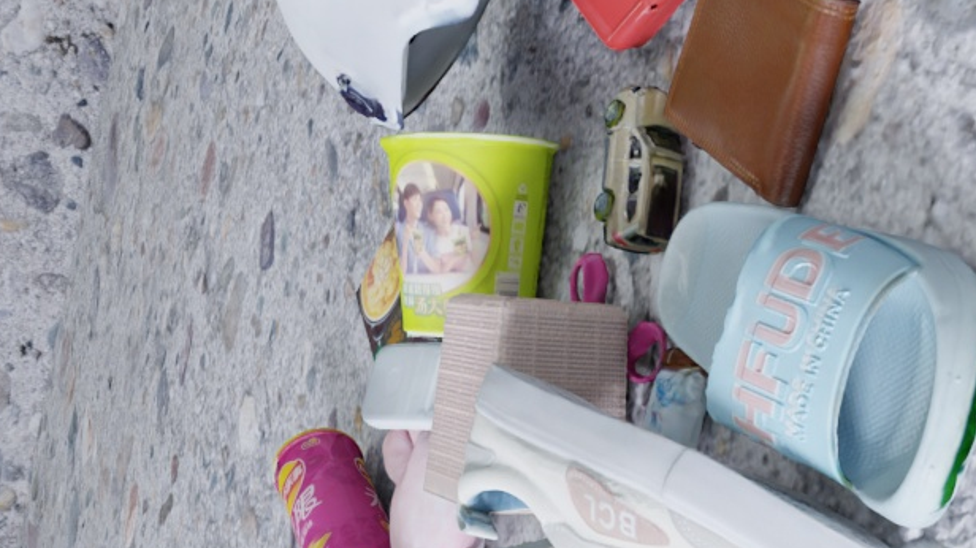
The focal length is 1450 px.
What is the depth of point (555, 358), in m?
0.743
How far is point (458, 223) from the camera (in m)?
0.849
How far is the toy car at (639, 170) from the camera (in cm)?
77.7
